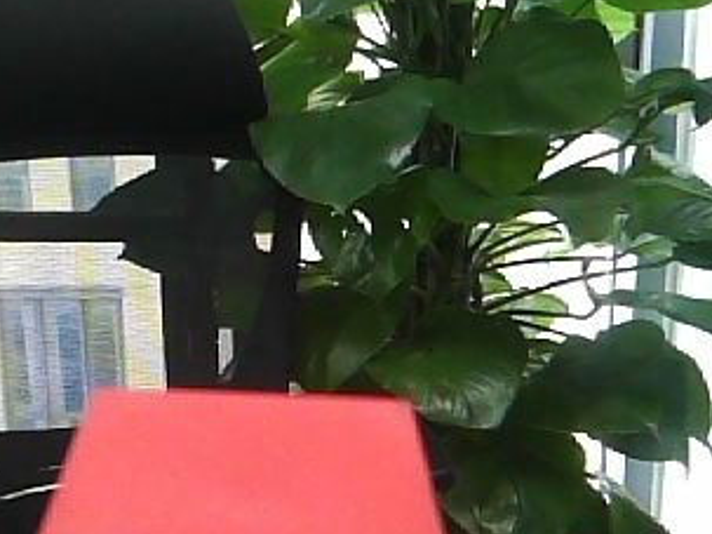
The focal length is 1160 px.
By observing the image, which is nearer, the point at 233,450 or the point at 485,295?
the point at 233,450

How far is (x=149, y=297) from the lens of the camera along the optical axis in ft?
4.31

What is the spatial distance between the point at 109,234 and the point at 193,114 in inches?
6.50

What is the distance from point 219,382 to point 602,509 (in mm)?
479

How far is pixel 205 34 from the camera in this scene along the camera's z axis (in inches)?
49.25

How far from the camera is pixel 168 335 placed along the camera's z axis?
1.32 m

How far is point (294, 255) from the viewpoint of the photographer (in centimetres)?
127.7

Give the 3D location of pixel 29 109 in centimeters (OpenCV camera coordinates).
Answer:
(-35.1, -17.1, 123.0)

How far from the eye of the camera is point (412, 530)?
0.09 m

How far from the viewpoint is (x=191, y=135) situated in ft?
4.19

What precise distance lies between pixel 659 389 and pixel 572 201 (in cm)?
25.6

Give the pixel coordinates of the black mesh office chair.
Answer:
(64, 92)

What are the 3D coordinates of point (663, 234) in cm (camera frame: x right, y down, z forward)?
(38.2, -4.0, 151.4)

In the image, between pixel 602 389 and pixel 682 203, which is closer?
pixel 602 389

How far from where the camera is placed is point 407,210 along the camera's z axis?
1317 mm

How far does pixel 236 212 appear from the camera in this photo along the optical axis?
1283 millimetres

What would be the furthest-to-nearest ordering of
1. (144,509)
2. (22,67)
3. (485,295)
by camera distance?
(485,295)
(22,67)
(144,509)

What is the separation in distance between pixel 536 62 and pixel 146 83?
1.370 feet
